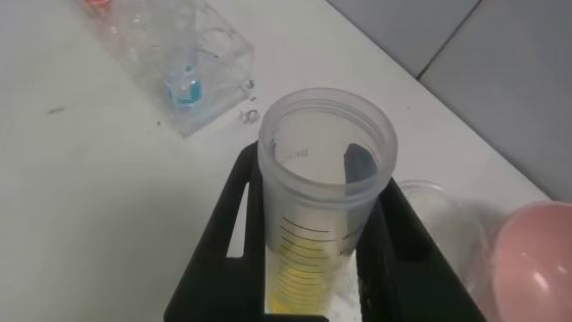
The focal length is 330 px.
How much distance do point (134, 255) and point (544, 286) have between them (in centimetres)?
35.4

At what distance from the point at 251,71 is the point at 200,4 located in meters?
0.112

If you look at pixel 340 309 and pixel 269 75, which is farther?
pixel 269 75

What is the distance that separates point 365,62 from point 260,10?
0.467 ft

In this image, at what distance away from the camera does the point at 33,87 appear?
319 mm

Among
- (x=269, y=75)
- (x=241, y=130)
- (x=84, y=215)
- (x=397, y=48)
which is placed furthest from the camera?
(x=397, y=48)

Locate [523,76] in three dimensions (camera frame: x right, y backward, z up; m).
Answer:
(0.221, -0.312, 0.079)

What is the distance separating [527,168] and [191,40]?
1.286ft

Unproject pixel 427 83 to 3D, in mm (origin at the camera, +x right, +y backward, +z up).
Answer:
(166, -393, 91)

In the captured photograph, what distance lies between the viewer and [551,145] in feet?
1.079

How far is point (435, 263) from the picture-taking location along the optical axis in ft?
0.253

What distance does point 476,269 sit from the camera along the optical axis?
26.8 centimetres

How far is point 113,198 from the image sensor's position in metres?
0.285

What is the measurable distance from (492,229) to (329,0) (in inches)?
12.88

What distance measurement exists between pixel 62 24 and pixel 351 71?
325 mm

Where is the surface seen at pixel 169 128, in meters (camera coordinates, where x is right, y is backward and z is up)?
(-0.114, -0.322, 0.032)

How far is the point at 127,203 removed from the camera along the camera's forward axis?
0.285 meters

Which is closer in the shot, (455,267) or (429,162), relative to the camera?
(455,267)

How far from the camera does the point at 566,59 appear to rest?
280 millimetres

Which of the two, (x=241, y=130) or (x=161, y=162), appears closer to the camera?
(x=161, y=162)

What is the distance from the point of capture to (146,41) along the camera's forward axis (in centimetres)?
35.3

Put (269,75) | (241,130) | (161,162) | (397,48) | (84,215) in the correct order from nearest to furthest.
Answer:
(84,215) < (161,162) < (241,130) < (269,75) < (397,48)

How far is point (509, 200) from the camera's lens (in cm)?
35.0
